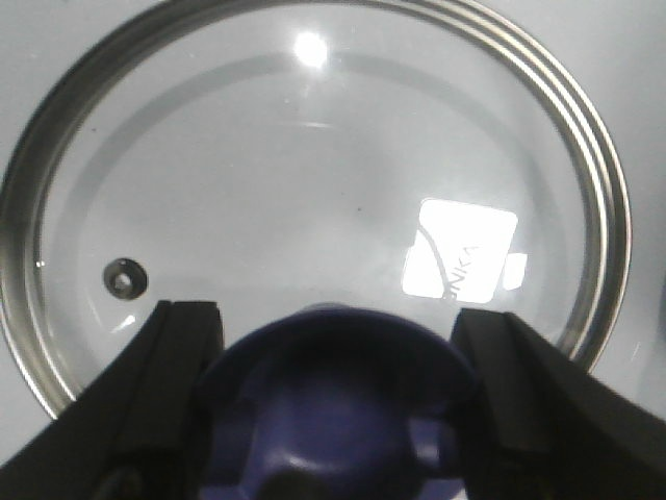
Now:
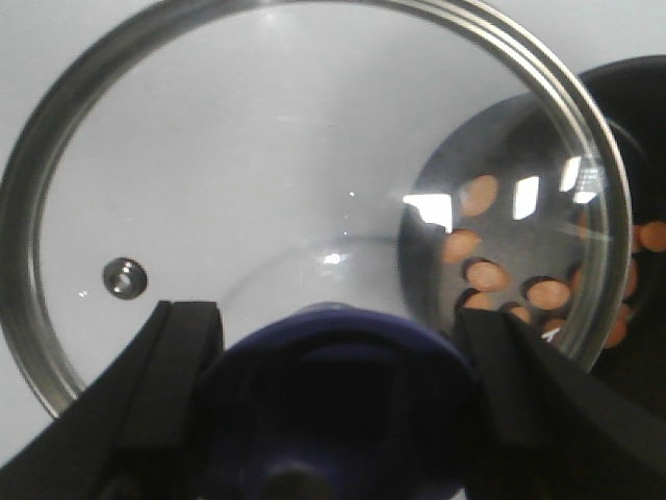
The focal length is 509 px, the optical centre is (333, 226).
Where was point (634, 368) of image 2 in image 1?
out of view
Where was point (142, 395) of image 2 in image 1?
on the gripper
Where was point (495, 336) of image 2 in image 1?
on the gripper
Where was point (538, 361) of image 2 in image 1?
on the gripper
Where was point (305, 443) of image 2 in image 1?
moved
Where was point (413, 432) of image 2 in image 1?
moved
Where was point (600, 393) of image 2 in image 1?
on the gripper
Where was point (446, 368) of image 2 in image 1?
on the gripper
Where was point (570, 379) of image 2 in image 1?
on the gripper
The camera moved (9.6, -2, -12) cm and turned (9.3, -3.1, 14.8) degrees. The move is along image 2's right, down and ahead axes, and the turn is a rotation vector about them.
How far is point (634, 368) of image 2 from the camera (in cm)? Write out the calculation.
Same point in image 1: out of view, so can't triangulate
Depth by eye ≈ 29.6 cm
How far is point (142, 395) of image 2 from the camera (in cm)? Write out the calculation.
Same point in image 1: it moves with the camera, so can't triangulate
Depth by eye ≈ 8.0 cm
